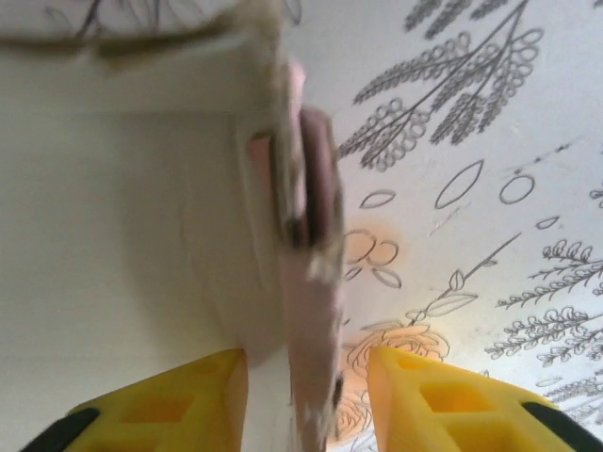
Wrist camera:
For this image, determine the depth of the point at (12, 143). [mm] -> about 61 mm
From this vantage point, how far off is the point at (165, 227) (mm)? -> about 71 mm
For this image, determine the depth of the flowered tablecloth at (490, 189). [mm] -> about 68 mm
